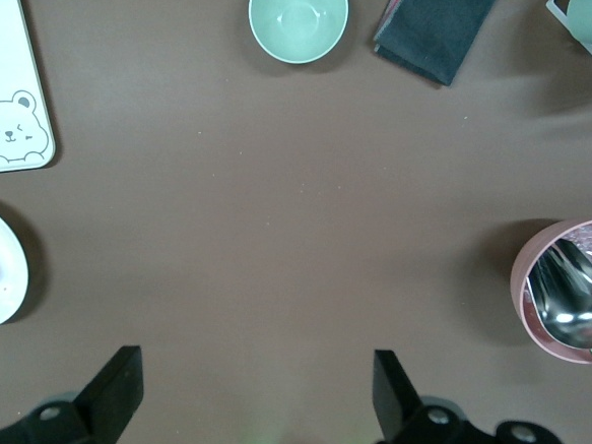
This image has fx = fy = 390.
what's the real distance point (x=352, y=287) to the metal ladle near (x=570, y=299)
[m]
roughly 0.29 m

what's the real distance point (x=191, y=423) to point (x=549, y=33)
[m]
roughly 0.80 m

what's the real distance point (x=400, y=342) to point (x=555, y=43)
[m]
roughly 0.47 m

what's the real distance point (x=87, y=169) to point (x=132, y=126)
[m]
roughly 0.10 m

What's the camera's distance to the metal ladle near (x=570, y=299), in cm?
Close to 53 cm.

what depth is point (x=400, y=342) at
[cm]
62 cm or so.

